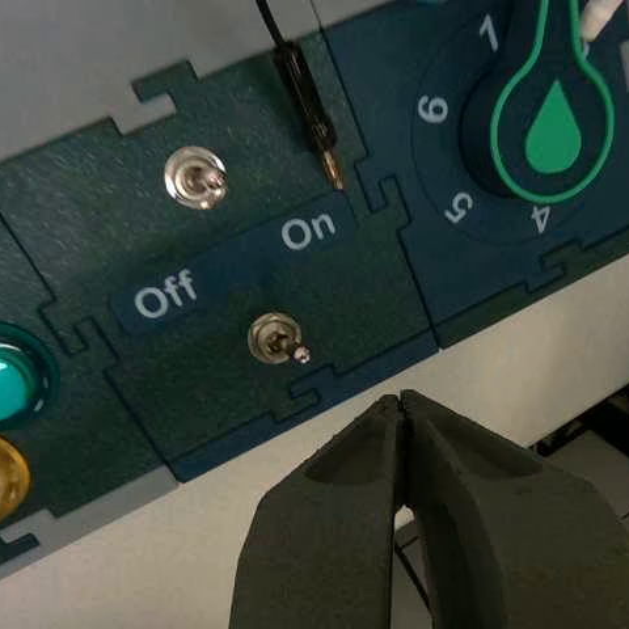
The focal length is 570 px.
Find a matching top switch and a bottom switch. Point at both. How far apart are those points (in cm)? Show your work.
Matching top switch: pixel (194, 180), depth ~ 16.0 cm
Bottom switch: pixel (271, 341), depth ~ 17.9 cm
Gap in the image plane ~ 5.0 cm
Depth gap = 17.9 - 16.0 = 1.9 cm
Total distance = sqrt(gap in the image plane**2 + depth gap**2) = sqrt(5.0**2 + 1.9**2) = 5.3 cm
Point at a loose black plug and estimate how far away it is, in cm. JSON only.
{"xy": [313, 117], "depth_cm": 14.9}
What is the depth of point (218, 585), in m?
0.312
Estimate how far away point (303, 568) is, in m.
0.069
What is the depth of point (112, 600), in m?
0.294
